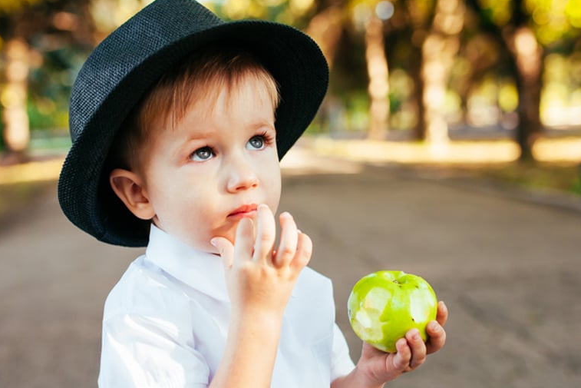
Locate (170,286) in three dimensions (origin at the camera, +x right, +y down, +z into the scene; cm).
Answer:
(-23, 18, 125)

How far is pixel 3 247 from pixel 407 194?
21.7ft

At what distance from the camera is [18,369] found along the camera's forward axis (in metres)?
4.15

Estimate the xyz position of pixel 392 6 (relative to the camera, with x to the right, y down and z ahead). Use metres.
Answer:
(3.73, -6.86, 24.50)

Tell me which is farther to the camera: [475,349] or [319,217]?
[319,217]

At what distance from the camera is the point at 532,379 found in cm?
370

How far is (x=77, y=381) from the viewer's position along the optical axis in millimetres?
3909

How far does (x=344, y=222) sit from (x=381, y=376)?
766 centimetres

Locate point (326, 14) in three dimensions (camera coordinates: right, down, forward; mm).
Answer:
(1311, -6568, 24434)

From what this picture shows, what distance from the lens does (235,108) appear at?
1244mm

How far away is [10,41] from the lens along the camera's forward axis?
2163cm

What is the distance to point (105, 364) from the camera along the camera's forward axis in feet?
3.88

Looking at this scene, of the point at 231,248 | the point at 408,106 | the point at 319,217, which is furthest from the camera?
the point at 408,106

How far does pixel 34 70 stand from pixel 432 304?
115 ft

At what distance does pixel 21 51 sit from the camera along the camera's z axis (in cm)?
2244

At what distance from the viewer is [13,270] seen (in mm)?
7119

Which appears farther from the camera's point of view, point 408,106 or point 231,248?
point 408,106

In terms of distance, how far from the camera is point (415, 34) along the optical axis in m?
25.0

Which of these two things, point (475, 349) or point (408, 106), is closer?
point (475, 349)

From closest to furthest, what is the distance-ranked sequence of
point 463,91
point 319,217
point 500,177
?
point 319,217
point 500,177
point 463,91

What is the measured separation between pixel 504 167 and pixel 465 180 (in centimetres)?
182

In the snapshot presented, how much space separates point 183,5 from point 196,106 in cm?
22

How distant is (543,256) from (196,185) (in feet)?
19.5
